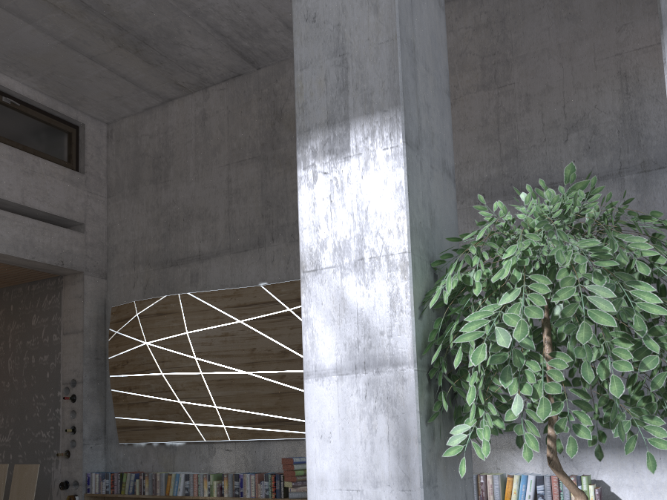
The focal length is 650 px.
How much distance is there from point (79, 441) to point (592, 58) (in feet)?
20.3

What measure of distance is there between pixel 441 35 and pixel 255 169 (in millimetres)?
4373

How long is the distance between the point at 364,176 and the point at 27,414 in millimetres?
6719

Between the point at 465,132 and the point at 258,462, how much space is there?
11.8 ft

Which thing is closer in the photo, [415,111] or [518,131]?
[415,111]

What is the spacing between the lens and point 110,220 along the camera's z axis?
779 centimetres

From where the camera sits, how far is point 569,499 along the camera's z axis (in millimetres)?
4442

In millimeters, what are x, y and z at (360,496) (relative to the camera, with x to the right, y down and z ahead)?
(86, 764, 1939)

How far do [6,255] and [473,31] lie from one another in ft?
16.2

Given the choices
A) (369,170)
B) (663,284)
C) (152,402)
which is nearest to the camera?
(663,284)

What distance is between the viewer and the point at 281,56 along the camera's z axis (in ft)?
22.6

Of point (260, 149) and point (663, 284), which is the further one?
point (260, 149)

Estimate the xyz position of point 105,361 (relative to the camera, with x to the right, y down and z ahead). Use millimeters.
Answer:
(-2616, 1276, 7372)

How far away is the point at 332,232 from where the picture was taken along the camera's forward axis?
220 centimetres

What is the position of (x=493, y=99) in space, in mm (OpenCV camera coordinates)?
(1351, -1245, 5736)

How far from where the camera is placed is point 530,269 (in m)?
1.93

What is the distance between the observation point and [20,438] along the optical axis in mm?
7376

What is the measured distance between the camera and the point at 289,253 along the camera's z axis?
643 cm

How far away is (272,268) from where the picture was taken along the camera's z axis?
256 inches

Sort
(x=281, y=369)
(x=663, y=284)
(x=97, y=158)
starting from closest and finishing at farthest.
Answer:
(x=663, y=284)
(x=281, y=369)
(x=97, y=158)

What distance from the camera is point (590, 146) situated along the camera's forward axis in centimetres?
525

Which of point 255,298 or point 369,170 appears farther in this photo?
point 255,298

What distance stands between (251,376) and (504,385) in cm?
480
